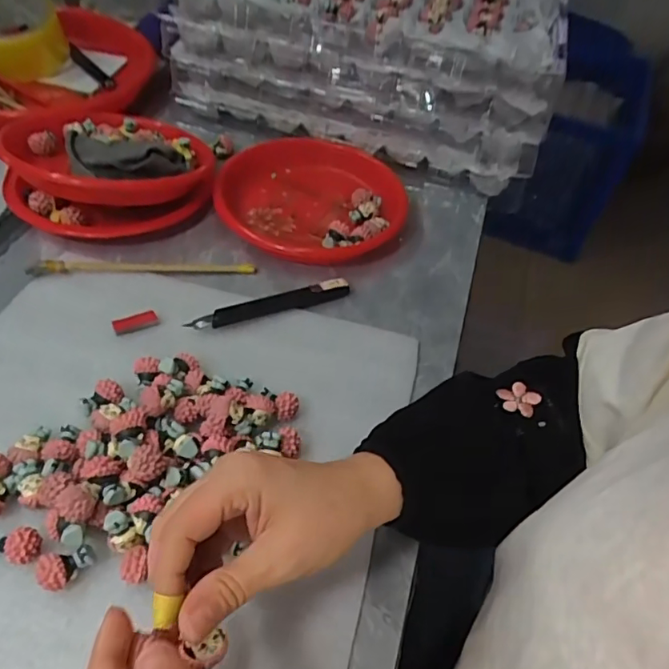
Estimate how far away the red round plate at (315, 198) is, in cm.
53.3
